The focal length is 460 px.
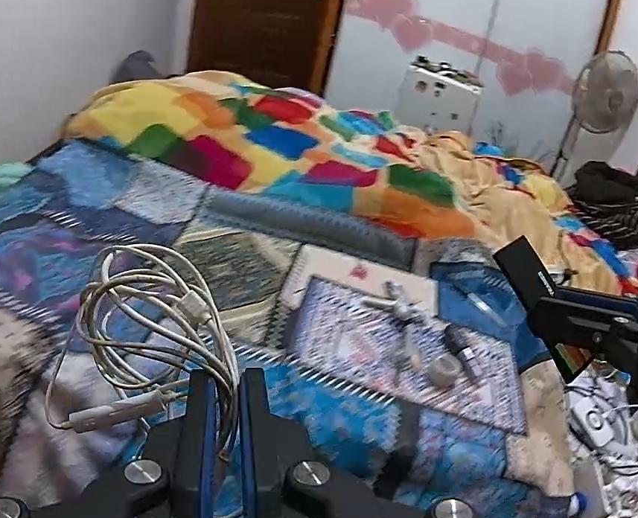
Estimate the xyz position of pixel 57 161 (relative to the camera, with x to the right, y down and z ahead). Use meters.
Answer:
(-0.475, -0.187, 0.733)

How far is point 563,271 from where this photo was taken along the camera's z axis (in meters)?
0.720

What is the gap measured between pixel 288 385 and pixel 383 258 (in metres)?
0.379

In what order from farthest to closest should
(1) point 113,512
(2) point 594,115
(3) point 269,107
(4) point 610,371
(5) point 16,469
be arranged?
(2) point 594,115 > (3) point 269,107 > (4) point 610,371 > (5) point 16,469 > (1) point 113,512

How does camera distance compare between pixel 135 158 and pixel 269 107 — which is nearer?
pixel 135 158

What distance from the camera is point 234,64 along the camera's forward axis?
283.6 cm

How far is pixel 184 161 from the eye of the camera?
2.763 feet

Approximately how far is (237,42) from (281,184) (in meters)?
2.343

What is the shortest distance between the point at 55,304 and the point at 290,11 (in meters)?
2.739

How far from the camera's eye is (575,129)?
206.9 cm

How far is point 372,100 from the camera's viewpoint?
232.3 cm

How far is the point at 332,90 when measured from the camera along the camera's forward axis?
2303 millimetres

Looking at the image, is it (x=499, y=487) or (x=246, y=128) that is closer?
(x=499, y=487)

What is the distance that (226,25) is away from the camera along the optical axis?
2696 mm

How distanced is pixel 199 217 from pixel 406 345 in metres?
0.446

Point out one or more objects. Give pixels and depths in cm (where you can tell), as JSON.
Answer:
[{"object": "coiled thin cable", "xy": [147, 333]}, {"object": "checked quilt", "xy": [274, 139], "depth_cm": 98.8}]

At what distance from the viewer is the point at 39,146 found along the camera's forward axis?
5.034 feet

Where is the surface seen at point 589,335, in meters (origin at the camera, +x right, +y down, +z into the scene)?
(0.120, 0.031, 0.173)
